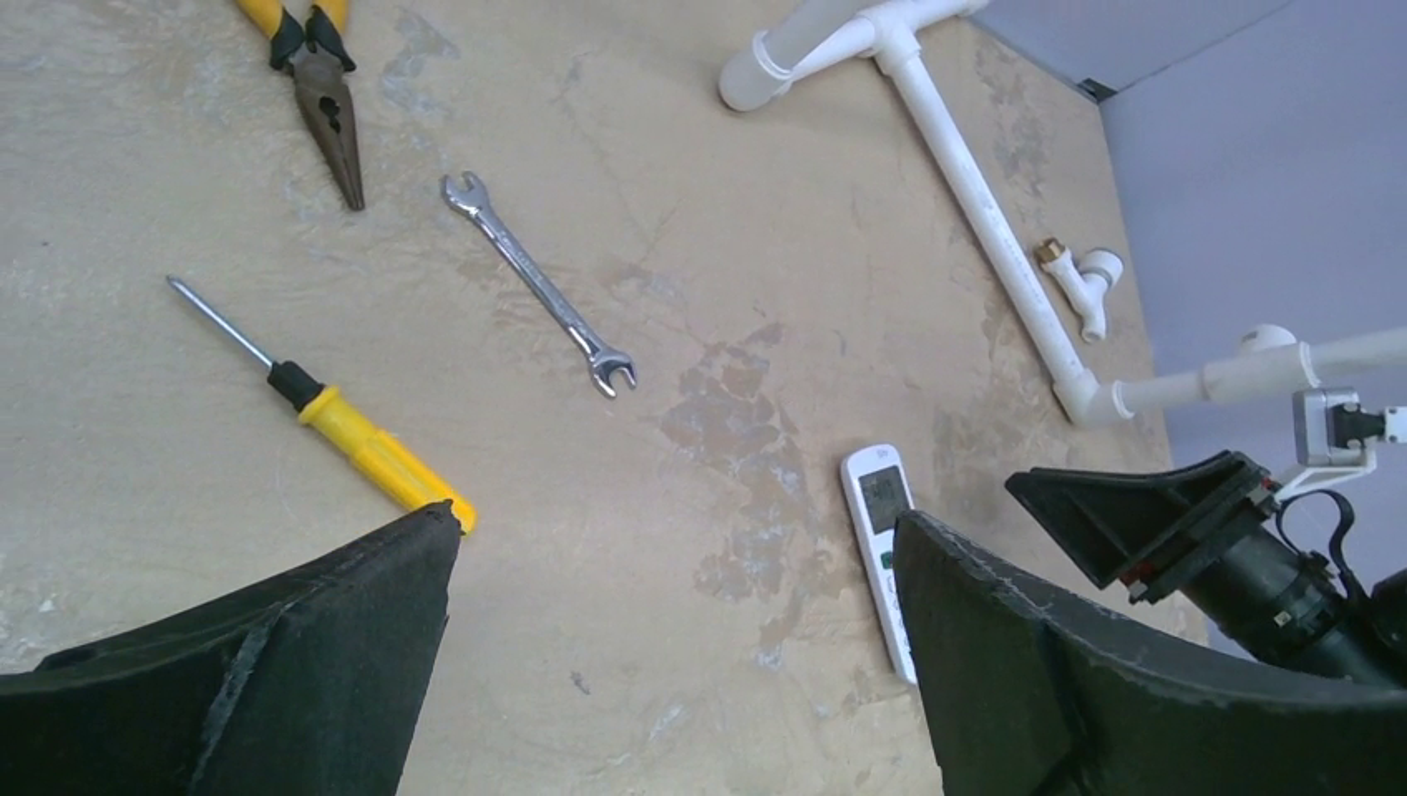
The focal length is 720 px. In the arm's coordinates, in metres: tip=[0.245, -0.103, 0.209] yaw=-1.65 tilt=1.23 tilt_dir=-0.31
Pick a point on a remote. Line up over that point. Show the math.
Remote: pixel (871, 468)
Spot straight below the gripper: (439, 578)
Offset right in the picture ≈ 0.246 m
Offset up in the picture ≈ 0.078 m
Picture right, in the arm's axes = (cos(yaw), sin(yaw)) = (cos(-1.65), sin(-1.65)) = (-0.079, -0.997)
Picture up, in the arm's axes = (-sin(yaw), cos(yaw)) = (0.997, -0.079)
Move = offset right × picture right + offset up × picture up = 0.246 × (-0.079, -0.997) + 0.078 × (0.997, -0.079) = (0.058, -0.251) m
Target = tip + move = (0.245, -0.103) + (0.058, -0.251) = (0.303, -0.354) m
Length of the move = √(0.058² + (-0.251)²) = 0.258 m
Lined up before the move (within 0.02 m)? 0.258 ≥ 0.02, so no
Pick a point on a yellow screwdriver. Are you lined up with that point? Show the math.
Yellow screwdriver: pixel (379, 455)
Spot straight below the gripper: (439, 578)
Offset right in the picture ≈ -0.034 m
Offset up in the picture ≈ 0.045 m
Picture right, in the arm's axes = (cos(yaw), sin(yaw)) = (cos(-1.65), sin(-1.65)) = (-0.079, -0.997)
Picture up, in the arm's axes = (-sin(yaw), cos(yaw)) = (0.997, -0.079)
Move = offset right × picture right + offset up × picture up = -0.034 × (-0.079, -0.997) + 0.045 × (0.997, -0.079) = (0.048, 0.030) m
Target = tip + move = (0.245, -0.103) + (0.048, 0.030) = (0.293, -0.073) m
Length of the move = √(0.048² + 0.030²) = 0.057 m
Lined up (within 0.02 m)? 0.057 ≥ 0.02, so no
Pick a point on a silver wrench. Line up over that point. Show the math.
Silver wrench: pixel (608, 360)
Spot straight below the gripper: (439, 578)
Offset right in the picture ≈ 0.070 m
Offset up in the picture ≈ 0.113 m
Picture right, in the arm's axes = (cos(yaw), sin(yaw)) = (cos(-1.65), sin(-1.65)) = (-0.079, -0.997)
Picture up, in the arm's axes = (-sin(yaw), cos(yaw)) = (0.997, -0.079)
Move = offset right × picture right + offset up × picture up = 0.070 × (-0.079, -0.997) + 0.113 × (0.997, -0.079) = (0.107, -0.079) m
Target = tip + move = (0.245, -0.103) + (0.107, -0.079) = (0.352, -0.182) m
Length of the move = √(0.107² + (-0.079)²) = 0.133 m
Lined up before the move (within 0.02 m)? 0.133 ≥ 0.02, so no
